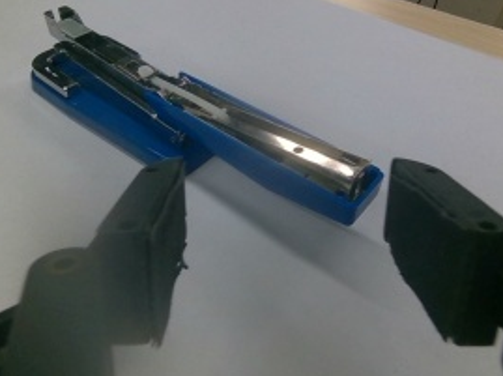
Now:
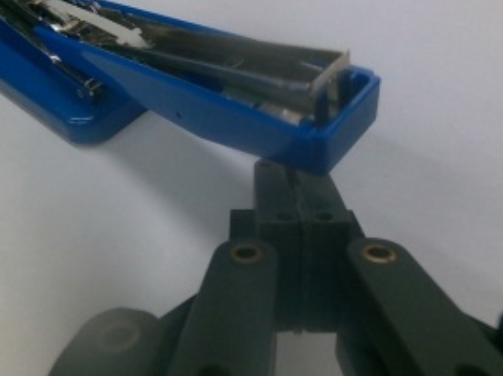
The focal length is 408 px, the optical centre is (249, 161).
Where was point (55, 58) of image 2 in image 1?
[154, 115]
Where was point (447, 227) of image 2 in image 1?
hidden
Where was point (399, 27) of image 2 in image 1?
[403, 93]
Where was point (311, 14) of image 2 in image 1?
[334, 84]
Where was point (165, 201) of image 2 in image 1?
[236, 216]
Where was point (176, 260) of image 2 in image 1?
[248, 257]
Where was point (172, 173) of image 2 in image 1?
[240, 197]
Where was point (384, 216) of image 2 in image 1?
hidden
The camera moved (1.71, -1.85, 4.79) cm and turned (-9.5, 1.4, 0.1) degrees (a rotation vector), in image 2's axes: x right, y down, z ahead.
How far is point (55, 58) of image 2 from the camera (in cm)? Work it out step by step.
Same point in image 1: (154, 115)
Lens distortion: small
With the camera's turn undone = (154, 115) rotated by (9.5, -1.4, -0.1) degrees = (140, 44)
Disparity in x = 140 - 55 = 85 px
Pixels from centre = 140 - 249 = -109 px
Depth = (focal length * move right - pixels from centre * move ahead) / disparity = (408 * 1.71 - (-109) * 4.79) / 85 = (697.68 - (-522.11)) / 85 = 1219.79 / 85 = 14.4 cm
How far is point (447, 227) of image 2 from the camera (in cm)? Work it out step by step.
Same point in image 1: hidden, so can't triangulate
Depth ≈ 12.9 cm
